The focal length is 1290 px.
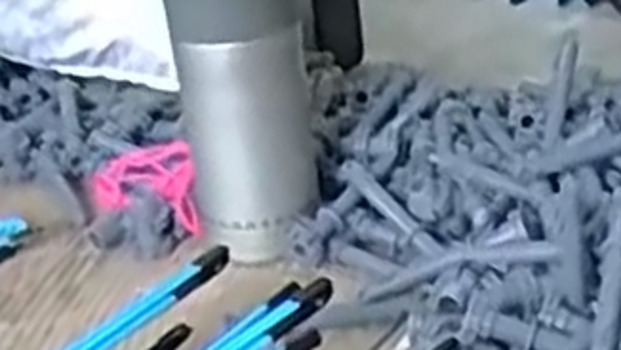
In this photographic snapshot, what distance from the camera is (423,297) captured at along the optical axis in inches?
25.52

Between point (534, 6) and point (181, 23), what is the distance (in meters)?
0.47

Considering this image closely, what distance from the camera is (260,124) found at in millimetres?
689

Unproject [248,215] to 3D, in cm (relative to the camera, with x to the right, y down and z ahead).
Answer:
(-3.4, 2.2, 70.8)

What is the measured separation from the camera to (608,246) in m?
0.58

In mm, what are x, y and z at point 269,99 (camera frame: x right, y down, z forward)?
(-22, -40, 692)

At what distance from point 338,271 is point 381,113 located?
0.16 metres

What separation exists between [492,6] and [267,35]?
441 millimetres

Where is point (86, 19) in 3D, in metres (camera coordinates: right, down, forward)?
(-0.161, -0.112, 0.941)

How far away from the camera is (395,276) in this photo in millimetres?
662

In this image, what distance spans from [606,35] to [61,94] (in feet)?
1.39

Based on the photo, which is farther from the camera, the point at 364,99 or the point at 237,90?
the point at 364,99

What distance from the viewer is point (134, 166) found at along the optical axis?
81.4 cm

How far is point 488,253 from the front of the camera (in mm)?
639

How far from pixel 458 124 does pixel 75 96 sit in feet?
0.92

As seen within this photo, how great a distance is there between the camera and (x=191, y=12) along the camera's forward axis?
0.67m

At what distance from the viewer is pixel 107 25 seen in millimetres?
942

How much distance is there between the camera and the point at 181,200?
77.1cm

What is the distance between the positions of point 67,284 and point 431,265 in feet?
0.69
